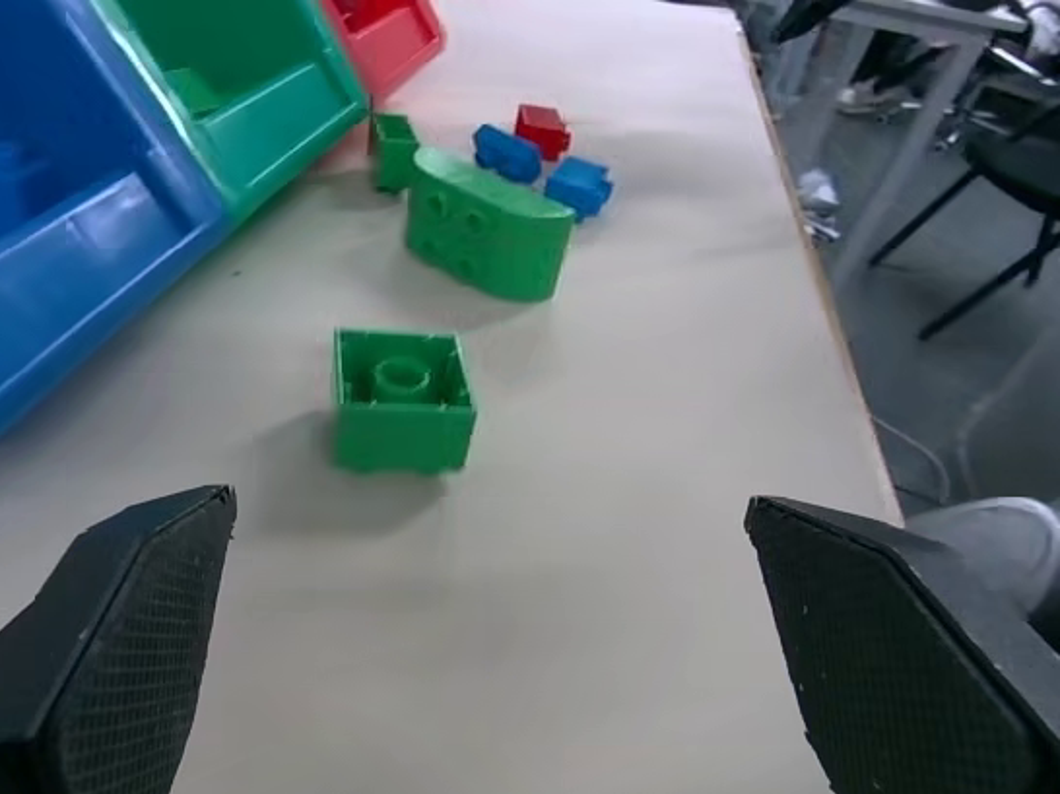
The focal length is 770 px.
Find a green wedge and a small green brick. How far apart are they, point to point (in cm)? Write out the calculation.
Green wedge: pixel (490, 220), depth ≈ 24.4 cm
Small green brick: pixel (391, 150), depth ≈ 28.9 cm
Offset in the image plane ≈ 5.4 cm
Depth offset = 28.9 − 24.4 = 4.5 cm
Distance = √(offset in the image plane² + depth offset²) = √(5.4² + 4.5²) = 7.0 cm
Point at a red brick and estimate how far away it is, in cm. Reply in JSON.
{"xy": [544, 131], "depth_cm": 34.1}
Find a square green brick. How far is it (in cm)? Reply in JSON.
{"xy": [402, 395], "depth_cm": 17.7}
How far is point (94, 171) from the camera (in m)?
0.198
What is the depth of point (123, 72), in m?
0.188
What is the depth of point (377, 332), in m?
0.190
